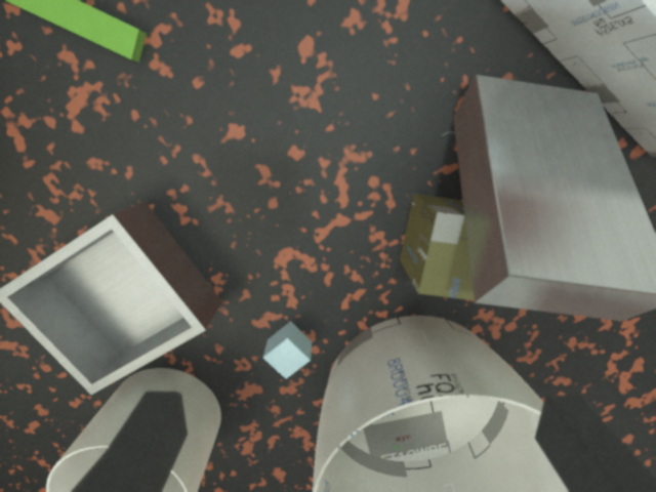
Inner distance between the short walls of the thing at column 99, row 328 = 3.0 inches
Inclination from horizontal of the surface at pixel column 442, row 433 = 0°
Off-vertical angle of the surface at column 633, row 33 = 0°
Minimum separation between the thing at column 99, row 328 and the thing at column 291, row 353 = 1.6 inches
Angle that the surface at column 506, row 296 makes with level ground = 43°
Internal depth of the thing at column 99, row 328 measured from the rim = 1.2 inches
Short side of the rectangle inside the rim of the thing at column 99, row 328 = 2.7 inches
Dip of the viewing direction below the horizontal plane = 72°
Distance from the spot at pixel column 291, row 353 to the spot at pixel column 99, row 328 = 5.1 inches
